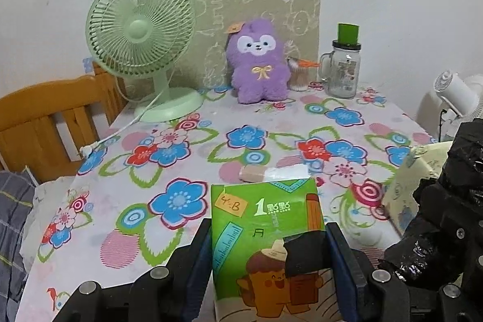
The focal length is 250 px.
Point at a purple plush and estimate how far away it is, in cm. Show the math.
Position in the image: (259, 63)
Opposite edges: (230, 65), (285, 57)
Apparent size = √((285 - 230)² + (65 - 57)²) = 56 px
Real size ≈ 13.2 cm
Depth = focal length · real size / apparent size = 250 · 13.2 / 56 = 58.9 cm
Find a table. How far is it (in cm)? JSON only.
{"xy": [183, 170], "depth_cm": 37.8}
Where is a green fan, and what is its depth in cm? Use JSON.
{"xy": [143, 39], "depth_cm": 37.2}
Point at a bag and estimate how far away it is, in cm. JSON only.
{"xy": [269, 284], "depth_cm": 9.0}
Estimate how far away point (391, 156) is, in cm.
40.2
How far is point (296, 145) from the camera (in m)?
0.429
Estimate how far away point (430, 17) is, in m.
0.627
